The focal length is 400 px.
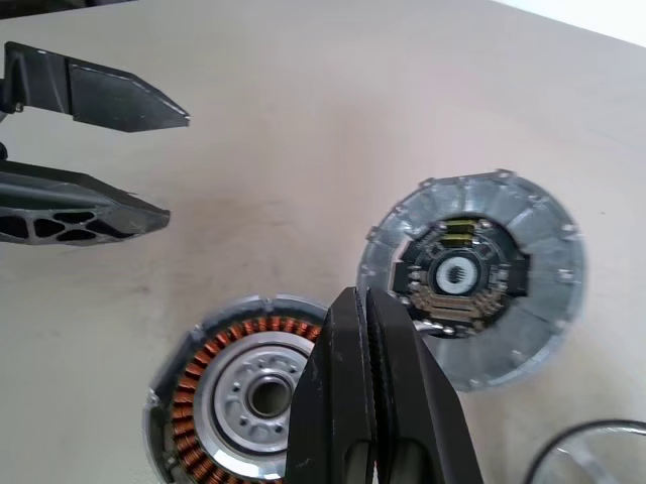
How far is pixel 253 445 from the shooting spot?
0.471 ft

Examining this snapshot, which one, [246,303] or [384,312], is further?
[246,303]

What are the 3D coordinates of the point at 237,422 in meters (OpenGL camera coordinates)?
(-0.030, -0.068, -0.147)

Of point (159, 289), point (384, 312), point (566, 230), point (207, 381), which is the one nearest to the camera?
point (384, 312)

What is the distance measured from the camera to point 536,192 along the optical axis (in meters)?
0.117

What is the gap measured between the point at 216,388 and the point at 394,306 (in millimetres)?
95

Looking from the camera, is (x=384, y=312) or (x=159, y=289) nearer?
(x=384, y=312)

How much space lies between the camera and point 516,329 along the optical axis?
12.0cm

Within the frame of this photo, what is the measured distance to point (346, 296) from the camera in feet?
0.297

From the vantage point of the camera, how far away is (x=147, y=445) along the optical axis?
5.66 inches

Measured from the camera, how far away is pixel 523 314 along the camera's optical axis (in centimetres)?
11.9

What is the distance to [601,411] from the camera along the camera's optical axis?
0.548 ft

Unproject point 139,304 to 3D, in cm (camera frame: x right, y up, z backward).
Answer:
(-9.1, -3.2, -20.0)

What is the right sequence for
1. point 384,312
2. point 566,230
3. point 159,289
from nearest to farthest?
point 384,312 < point 566,230 < point 159,289

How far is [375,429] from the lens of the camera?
0.201ft

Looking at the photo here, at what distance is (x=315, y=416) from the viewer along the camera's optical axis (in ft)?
0.211

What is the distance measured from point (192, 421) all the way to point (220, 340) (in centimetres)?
3.2

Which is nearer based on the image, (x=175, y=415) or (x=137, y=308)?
(x=175, y=415)

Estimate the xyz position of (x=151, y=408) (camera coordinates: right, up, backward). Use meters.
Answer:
(-0.063, -0.063, -0.147)

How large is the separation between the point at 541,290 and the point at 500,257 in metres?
0.015

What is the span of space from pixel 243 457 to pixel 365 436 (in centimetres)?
10.1

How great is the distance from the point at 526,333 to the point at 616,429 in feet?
0.295
